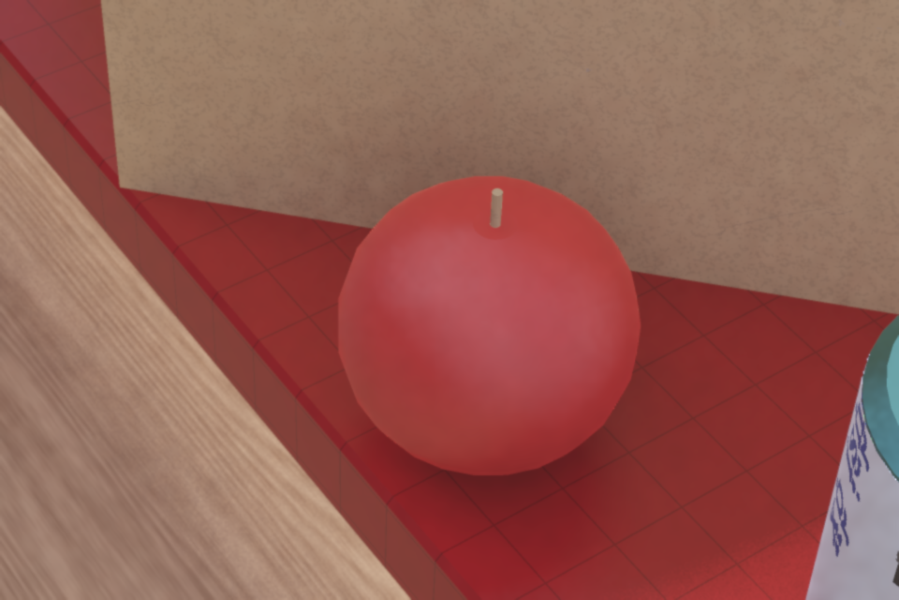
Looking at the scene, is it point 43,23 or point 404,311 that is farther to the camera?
point 43,23

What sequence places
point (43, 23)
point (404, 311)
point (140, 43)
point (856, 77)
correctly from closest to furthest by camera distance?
point (404, 311) < point (856, 77) < point (140, 43) < point (43, 23)

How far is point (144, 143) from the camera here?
0.598 meters

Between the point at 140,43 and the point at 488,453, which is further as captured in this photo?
the point at 140,43

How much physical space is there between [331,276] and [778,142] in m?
0.127

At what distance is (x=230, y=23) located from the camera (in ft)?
1.842

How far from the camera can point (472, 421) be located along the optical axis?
0.502 metres

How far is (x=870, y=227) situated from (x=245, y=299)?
16.7 cm

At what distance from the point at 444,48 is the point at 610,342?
9.6 cm

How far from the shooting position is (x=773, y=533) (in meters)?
0.533

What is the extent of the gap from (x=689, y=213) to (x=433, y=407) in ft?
0.365

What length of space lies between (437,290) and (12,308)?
113.2cm

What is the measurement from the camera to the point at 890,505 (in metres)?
0.414

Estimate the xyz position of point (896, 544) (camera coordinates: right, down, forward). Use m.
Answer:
(0.086, 0.047, 0.417)

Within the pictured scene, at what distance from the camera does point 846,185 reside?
22.01 inches

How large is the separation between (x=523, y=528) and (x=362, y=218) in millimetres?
114

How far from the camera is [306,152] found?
588 mm

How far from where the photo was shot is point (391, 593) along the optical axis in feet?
4.648

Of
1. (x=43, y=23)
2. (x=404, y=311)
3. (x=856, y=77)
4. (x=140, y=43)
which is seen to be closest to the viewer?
(x=404, y=311)

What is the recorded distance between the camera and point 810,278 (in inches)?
23.01

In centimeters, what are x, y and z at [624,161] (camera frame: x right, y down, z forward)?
(4.6, -3.6, 56.8)

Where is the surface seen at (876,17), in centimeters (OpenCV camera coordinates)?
(10.3, -6.8, 52.0)
